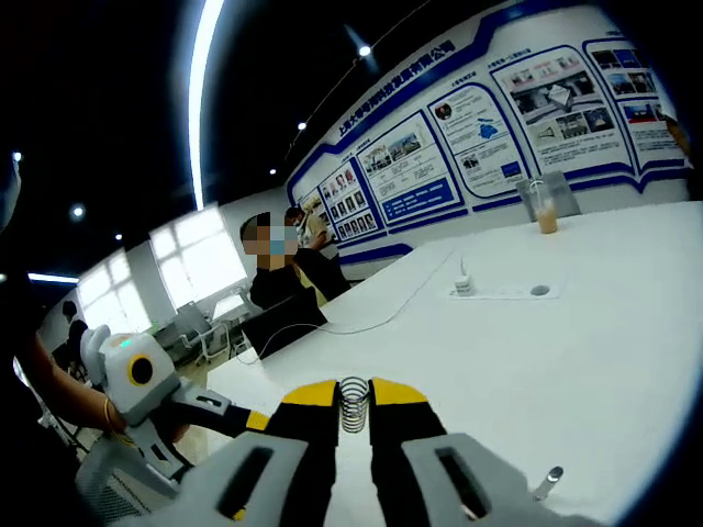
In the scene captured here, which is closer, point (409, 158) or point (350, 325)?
point (350, 325)

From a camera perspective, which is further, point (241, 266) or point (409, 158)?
point (241, 266)

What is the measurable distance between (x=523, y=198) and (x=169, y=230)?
17.595 ft

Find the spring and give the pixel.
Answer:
(353, 403)

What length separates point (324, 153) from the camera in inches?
129.26

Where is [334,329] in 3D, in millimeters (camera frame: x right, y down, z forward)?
(-55, 152, 585)

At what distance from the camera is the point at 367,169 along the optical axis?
2.82 meters

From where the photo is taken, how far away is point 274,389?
39.9 cm

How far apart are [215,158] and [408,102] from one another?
3.03 m

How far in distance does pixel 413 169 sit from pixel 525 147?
1268 mm

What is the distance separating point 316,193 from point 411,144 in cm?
220.6

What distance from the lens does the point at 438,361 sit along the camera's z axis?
12.19 inches

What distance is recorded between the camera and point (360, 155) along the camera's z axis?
2.78 m

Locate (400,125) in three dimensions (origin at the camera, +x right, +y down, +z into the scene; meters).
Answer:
(0.489, -1.592, 2.127)

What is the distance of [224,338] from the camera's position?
2.12 metres

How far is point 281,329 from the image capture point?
0.60m

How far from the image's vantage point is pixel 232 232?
4240mm

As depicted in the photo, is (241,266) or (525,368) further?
(241,266)
